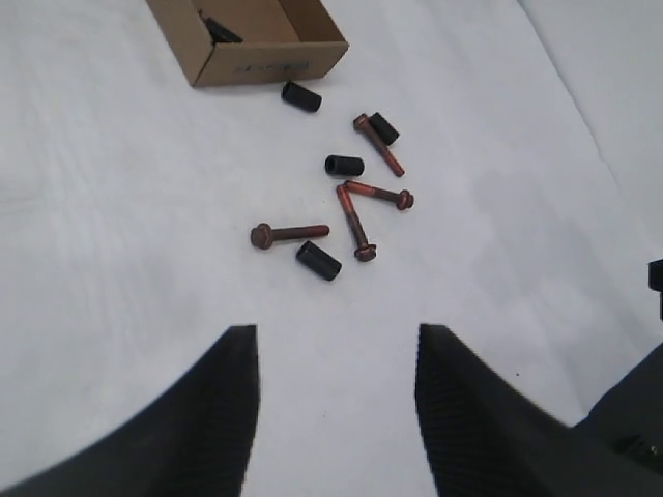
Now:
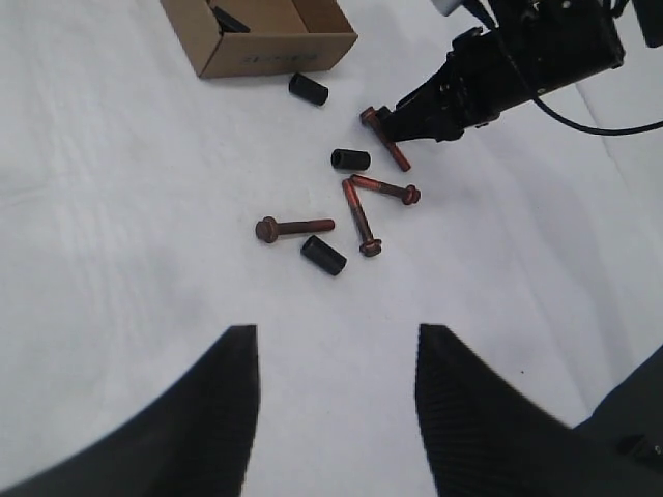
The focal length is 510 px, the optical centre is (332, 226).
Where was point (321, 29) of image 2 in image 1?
[313, 38]
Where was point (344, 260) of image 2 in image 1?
[339, 265]
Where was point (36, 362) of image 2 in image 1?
[33, 370]
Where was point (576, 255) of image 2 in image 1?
[570, 257]
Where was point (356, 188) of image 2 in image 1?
[350, 194]
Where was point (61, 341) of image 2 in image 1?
[57, 348]
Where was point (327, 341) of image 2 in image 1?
[323, 345]
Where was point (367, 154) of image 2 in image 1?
[360, 160]
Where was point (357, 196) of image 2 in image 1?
[352, 201]
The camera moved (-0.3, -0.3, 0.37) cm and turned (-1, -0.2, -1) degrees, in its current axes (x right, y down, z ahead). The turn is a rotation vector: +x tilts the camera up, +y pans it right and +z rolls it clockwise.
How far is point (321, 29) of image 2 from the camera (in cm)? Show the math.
Match in image 1: (313, 38)
Lens distortion: small
Corrected for the turn = (313, 38) rotated by (1, 0.2, 1) degrees = (318, 28)
Disparity in x = 318 - 321 = -3 px, too small to triangulate
Depth ≈ 49.9 cm
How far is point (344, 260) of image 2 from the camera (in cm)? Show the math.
Match in image 1: (339, 265)
Lens distortion: small
Corrected for the turn = (339, 265) rotated by (1, 0.2, 1) degrees = (340, 256)
Disparity in x = 340 - 344 = -4 px, too small to triangulate
Depth ≈ 39.8 cm
